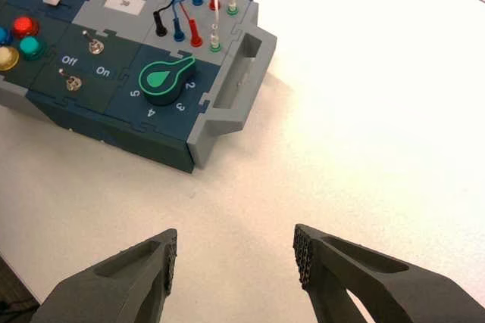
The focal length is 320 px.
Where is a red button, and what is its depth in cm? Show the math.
Pixel: (26, 26)
Edges: (13, 27), (38, 27)
Size in the image = 38 - 13 = 25 px
Actual size ~ 2.9 cm
Depth = focal length * actual size / size in the image = 320 * 2.9 / 25 = 37.1 cm
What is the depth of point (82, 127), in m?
0.395
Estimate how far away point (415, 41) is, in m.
0.449
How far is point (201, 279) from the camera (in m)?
0.372
